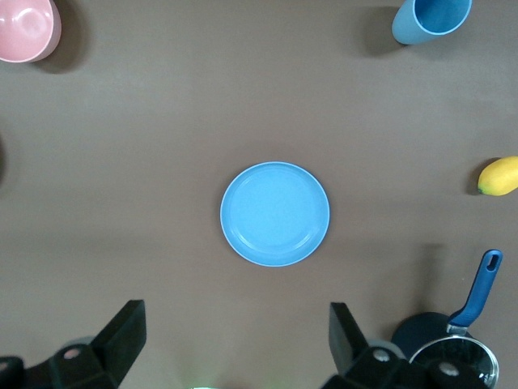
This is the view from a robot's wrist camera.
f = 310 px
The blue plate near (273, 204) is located 0.423 m from the end effector's fingertips.
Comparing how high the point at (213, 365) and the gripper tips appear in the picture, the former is lower.
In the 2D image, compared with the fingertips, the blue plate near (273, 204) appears higher.
